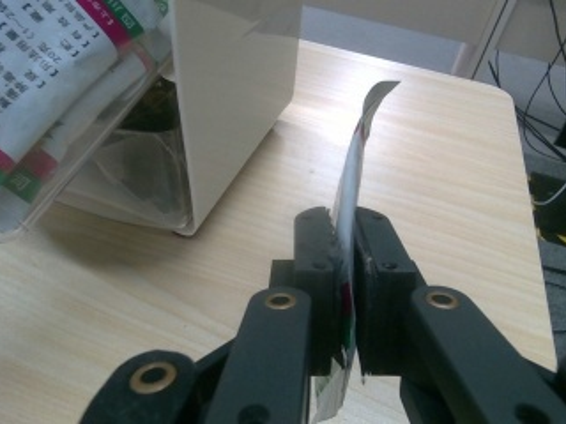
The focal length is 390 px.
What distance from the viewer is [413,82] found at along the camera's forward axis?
38.6 cm

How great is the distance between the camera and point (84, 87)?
109mm

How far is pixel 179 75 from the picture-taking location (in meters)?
0.139

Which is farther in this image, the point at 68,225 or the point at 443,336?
the point at 68,225

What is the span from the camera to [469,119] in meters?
0.344

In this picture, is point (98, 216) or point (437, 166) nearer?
point (98, 216)

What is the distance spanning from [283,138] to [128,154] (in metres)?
0.150

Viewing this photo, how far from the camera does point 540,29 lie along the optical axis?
121.5 cm

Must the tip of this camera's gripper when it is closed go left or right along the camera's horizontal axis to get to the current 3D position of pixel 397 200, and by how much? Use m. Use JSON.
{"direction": "right", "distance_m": 0.064}

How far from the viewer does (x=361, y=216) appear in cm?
10.5

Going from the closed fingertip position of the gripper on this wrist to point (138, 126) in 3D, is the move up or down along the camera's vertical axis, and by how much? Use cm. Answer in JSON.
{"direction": "up", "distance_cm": 4.4}

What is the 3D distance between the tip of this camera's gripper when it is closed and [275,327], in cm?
5.1

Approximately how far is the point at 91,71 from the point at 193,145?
61 mm

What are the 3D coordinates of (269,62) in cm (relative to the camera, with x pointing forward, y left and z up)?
(22.5, 0.7, 8.7)

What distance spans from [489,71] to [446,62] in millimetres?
200

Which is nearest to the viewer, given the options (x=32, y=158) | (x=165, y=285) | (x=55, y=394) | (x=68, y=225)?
(x=32, y=158)

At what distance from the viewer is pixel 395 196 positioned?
26.1cm

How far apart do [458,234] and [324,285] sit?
0.191 metres

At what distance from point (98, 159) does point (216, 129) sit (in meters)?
0.055

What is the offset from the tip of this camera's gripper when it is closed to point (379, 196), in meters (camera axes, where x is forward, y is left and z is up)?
(0.148, -0.052, 0.019)

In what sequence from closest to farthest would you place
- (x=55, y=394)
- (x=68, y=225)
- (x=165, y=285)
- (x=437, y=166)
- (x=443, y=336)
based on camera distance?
(x=443, y=336) → (x=55, y=394) → (x=165, y=285) → (x=68, y=225) → (x=437, y=166)

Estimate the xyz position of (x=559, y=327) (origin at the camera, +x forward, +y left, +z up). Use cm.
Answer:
(92.1, -69.4, -29.0)

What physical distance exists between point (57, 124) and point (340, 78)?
31.8 centimetres

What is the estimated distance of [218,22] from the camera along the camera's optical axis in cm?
15.3

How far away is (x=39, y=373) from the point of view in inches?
6.58

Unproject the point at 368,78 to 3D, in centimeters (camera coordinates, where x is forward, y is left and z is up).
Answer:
(38.4, -8.7, 13.5)

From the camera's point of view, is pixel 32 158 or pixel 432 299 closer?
pixel 432 299
